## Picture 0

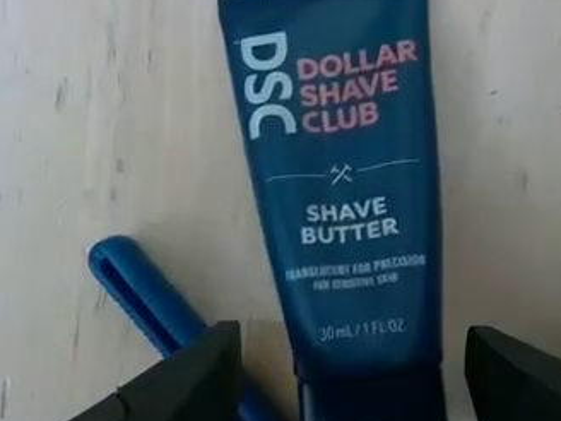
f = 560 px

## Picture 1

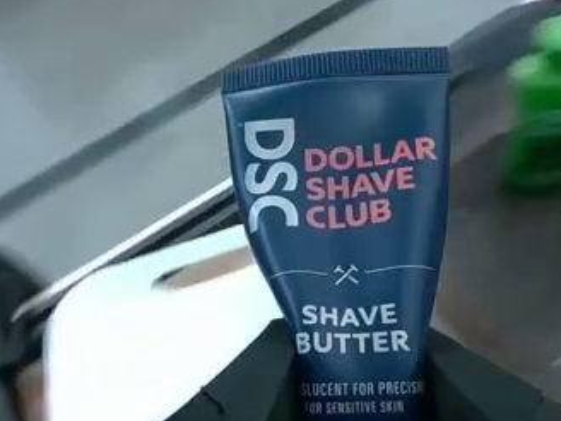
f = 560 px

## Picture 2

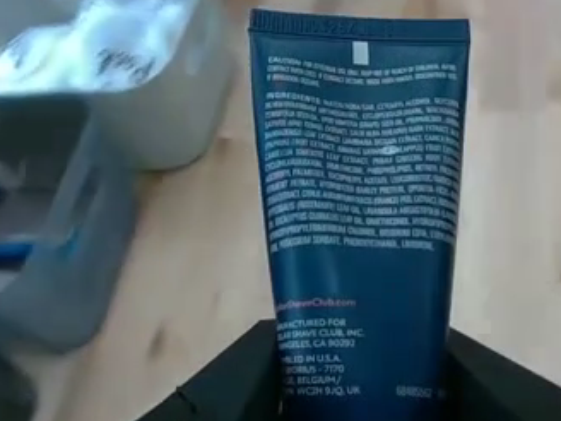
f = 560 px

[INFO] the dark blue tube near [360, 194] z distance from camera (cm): 9.1
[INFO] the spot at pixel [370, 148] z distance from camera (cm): 9.2
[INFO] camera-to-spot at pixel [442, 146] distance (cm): 9.2
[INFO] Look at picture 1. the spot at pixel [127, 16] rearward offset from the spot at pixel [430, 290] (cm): 192.1
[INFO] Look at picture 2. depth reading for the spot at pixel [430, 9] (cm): 42.3
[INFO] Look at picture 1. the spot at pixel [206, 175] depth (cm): 150.0
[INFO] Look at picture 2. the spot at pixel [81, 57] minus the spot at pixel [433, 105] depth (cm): 26.1
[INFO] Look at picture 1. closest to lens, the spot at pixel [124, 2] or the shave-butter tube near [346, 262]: shave-butter tube near [346, 262]
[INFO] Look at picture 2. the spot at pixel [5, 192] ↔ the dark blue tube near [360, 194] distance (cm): 38.0
